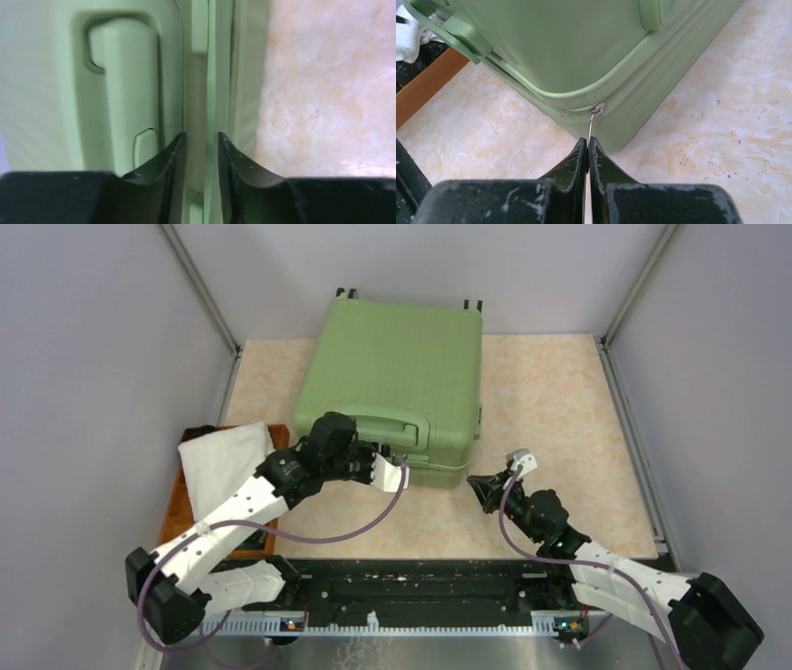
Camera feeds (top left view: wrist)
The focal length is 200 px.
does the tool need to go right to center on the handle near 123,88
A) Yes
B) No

B

